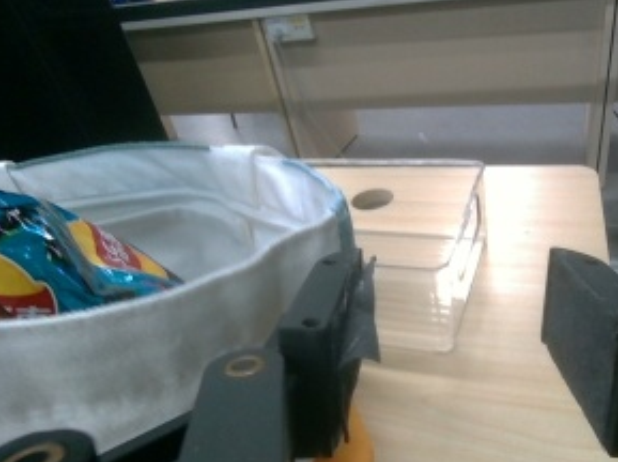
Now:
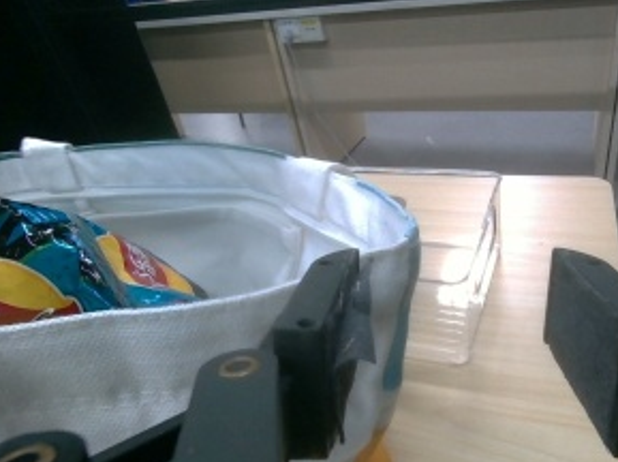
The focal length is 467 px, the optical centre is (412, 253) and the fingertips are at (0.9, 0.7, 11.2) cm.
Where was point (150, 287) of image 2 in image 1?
[122, 270]
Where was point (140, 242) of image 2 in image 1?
[112, 233]
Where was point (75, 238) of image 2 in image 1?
[43, 220]
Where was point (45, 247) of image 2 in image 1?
[14, 232]
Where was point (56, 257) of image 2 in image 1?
[25, 242]
